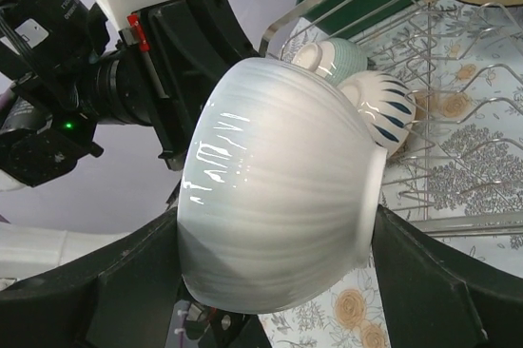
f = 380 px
> Determine whether the dish rack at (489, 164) is positioned to the right of the gripper in the frame.
yes
> How far am I from the white bowl at (281, 177), measured at the fingertips (millimetres)? A rough figure will do.
29
> How far away along the pointing direction is the dish rack from the gripper fingertips (millimetres)? A rough figure will do.
139
